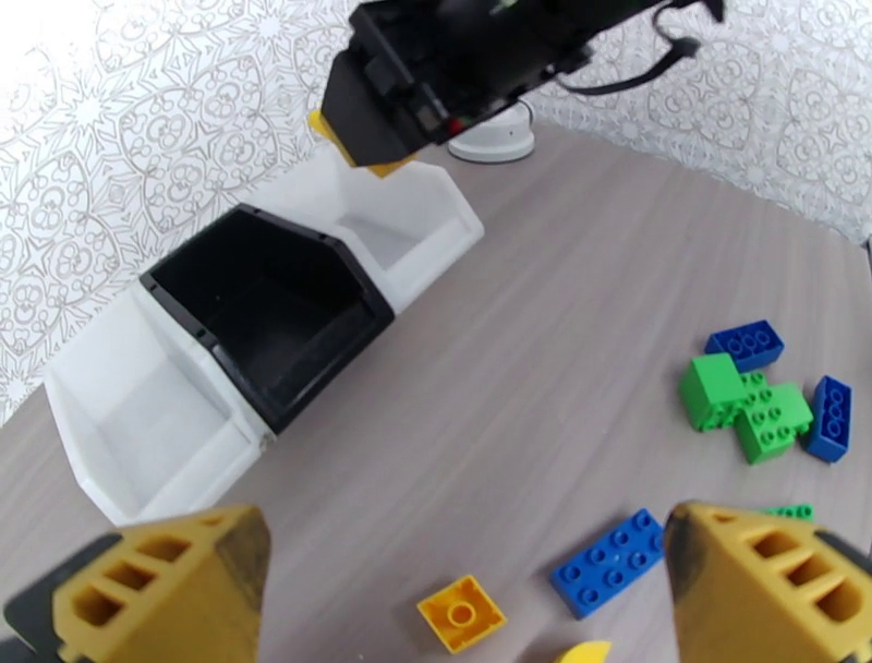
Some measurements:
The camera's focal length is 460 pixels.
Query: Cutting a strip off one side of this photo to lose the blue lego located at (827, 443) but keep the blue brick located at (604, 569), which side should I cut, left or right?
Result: right
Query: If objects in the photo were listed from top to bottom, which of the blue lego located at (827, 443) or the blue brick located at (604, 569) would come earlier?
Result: the blue lego
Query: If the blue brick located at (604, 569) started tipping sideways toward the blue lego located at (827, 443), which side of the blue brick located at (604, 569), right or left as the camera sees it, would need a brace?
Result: right
